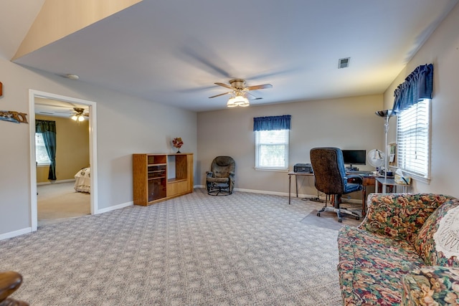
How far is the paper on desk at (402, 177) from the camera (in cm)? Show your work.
Edges: (394, 177), (411, 177)
Real size ≈ 22.0 cm
Size in pixels = 411 − 394 = 17 px
Focal length ≈ 220 px
Depth = focal length × real size ÷ size in pixels = 220 × 22.0 ÷ 17 = 284.7 cm
